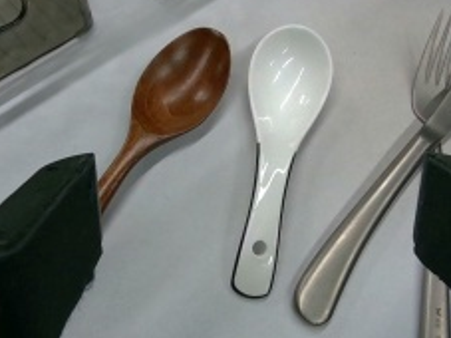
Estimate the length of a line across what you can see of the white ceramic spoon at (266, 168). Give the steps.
Real size ≈ 13.3 cm
Opposite edges: (236, 289), (302, 27)
Apparent size = √((302 − 236)² + (289 − 27)²) = 270 px
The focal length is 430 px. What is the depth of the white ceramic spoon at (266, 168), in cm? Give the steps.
Depth = focal length × real size ÷ apparent size = 430 × 13.3 ÷ 270 = 21.2 cm
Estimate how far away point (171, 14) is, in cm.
25.1
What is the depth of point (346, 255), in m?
0.193
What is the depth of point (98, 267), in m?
0.185
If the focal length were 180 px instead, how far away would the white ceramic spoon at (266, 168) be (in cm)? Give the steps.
Depth = focal length × real size ÷ apparent size = 180 × 13.3 ÷ 270 = 8.9 cm
